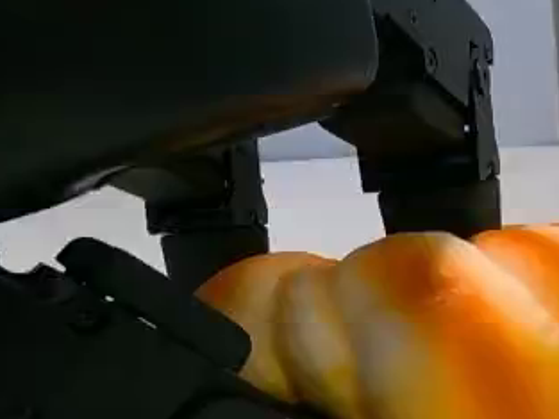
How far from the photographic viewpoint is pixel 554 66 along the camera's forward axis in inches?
17.17

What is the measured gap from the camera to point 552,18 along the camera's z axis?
425mm

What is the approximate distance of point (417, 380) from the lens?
10.8 centimetres

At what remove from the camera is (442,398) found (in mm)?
108

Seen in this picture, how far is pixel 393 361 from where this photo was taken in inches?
4.30

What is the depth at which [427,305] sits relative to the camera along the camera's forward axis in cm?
11.2
